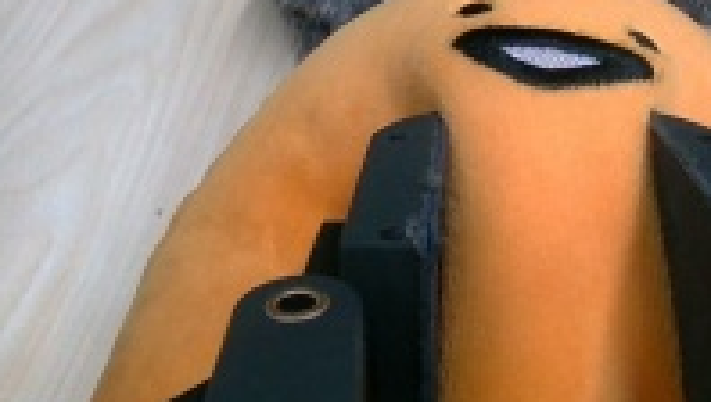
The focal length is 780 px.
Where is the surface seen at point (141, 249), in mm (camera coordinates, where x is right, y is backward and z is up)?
(-56, -224, -12)

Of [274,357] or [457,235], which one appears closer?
[274,357]

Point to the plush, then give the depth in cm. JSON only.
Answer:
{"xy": [558, 55], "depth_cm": 11.3}

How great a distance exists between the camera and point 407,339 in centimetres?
7.8

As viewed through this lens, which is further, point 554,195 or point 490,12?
point 490,12

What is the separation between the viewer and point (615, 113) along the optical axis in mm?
101

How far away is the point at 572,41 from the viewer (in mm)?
118

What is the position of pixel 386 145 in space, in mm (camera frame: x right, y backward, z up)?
(4, -96, 7)

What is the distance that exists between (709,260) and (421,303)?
0.030 metres

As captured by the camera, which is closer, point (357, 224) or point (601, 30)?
point (357, 224)

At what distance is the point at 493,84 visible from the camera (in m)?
0.106

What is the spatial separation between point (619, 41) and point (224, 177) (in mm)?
70

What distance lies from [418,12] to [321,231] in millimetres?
62

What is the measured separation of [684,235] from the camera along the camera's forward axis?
0.084 m

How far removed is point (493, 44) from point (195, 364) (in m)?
0.062

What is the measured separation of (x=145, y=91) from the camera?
0.832ft

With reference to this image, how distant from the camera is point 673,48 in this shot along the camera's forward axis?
0.122 meters

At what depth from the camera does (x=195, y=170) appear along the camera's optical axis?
238 mm
